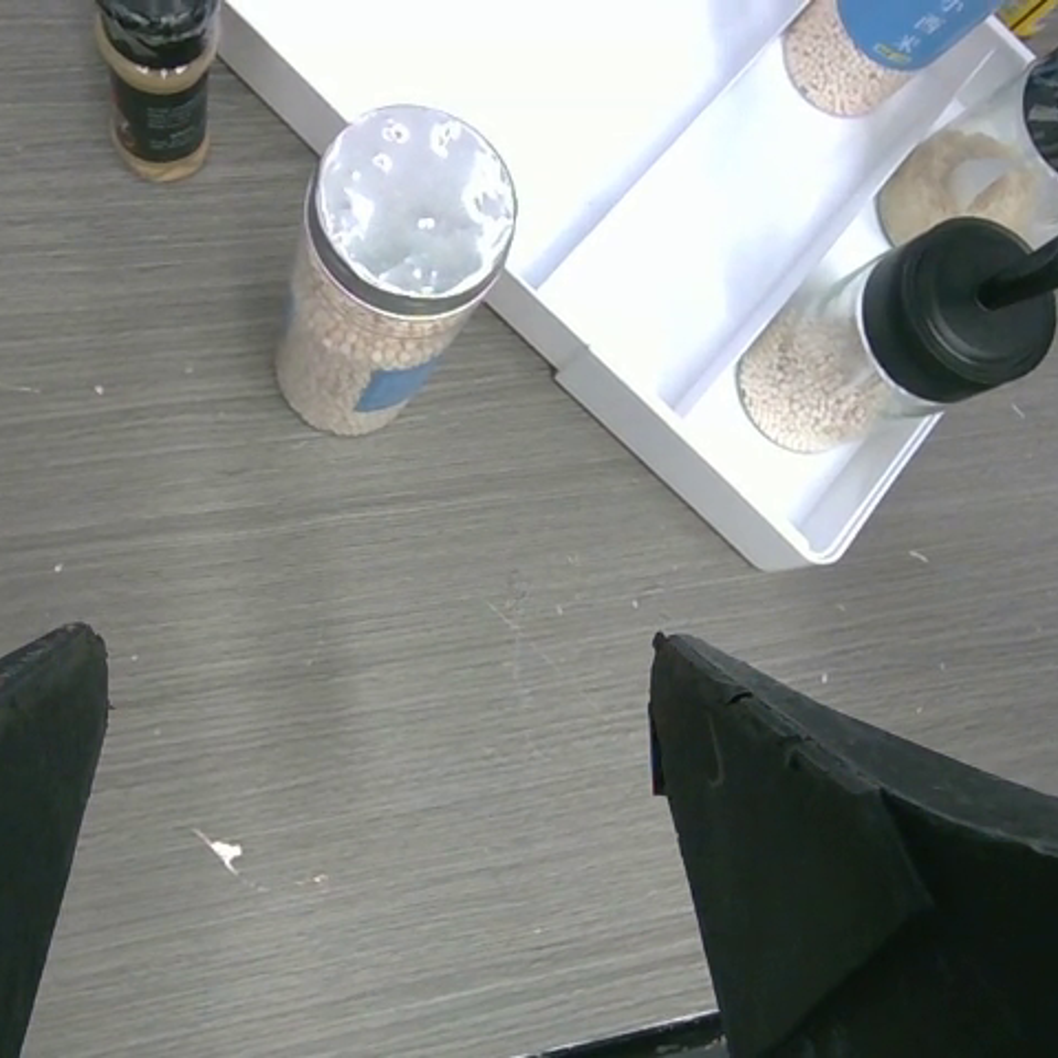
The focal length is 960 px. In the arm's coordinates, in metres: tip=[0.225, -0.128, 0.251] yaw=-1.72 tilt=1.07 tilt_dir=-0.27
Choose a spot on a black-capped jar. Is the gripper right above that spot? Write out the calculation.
Black-capped jar: pixel (155, 133)
Going straight down, the gripper lands at: (261, 688)
Offset right in the image ~ -0.047 m
Offset up in the image ~ 0.206 m
Image right, in the arm's axes = (cos(yaw), sin(yaw)) = (cos(-1.72), sin(-1.72)) = (-0.149, -0.989)
Image up, in the arm's axes = (-sin(yaw), cos(yaw)) = (0.989, -0.149)
Move = offset right * image right + offset up * image up = -0.047 * (-0.149, -0.989) + 0.206 * (0.989, -0.149) = (0.211, 0.016) m
Goal = tip + move = (0.225, -0.128) + (0.211, 0.016) = (0.436, -0.112) m
Length of the move = sqrt(0.211**2 + 0.016**2) = 0.212 m
Lined up (within 0.02 m)? 0.212 >= 0.02, so no
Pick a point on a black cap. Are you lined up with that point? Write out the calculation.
Black cap: pixel (959, 287)
Going straight down, the gripper lands at: (261, 688)
Offset right in the image ~ 0.225 m
Offset up in the image ~ 0.132 m
Image right, in the arm's axes = (cos(yaw), sin(yaw)) = (cos(-1.72), sin(-1.72)) = (-0.149, -0.989)
Image up, in the arm's axes = (-sin(yaw), cos(yaw)) = (0.989, -0.149)
Move = offset right * image right + offset up * image up = 0.225 * (-0.149, -0.989) + 0.132 * (0.989, -0.149) = (0.097, -0.242) m
Goal = tip + move = (0.225, -0.128) + (0.097, -0.242) = (0.322, -0.370) m
Length of the move = sqrt(0.097**2 + (-0.242)**2) = 0.261 m
Lined up (within 0.02 m)? 0.261 >= 0.02, so no
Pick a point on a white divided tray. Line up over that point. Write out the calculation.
White divided tray: pixel (693, 181)
Going straight down, the gripper lands at: (261, 688)
Offset right in the image ~ 0.194 m
Offset up in the image ~ 0.231 m
Image right, in the arm's axes = (cos(yaw), sin(yaw)) = (cos(-1.72), sin(-1.72)) = (-0.149, -0.989)
Image up, in the arm's axes = (-sin(yaw), cos(yaw)) = (0.989, -0.149)
Move = offset right * image right + offset up * image up = 0.194 * (-0.149, -0.989) + 0.231 * (0.989, -0.149) = (0.200, -0.226) m
Goal = tip + move = (0.225, -0.128) + (0.200, -0.226) = (0.425, -0.354) m
Length of the move = sqrt(0.200**2 + (-0.226)**2) = 0.302 m
Already lined up (within 0.02 m)? 0.302 >= 0.02, so no
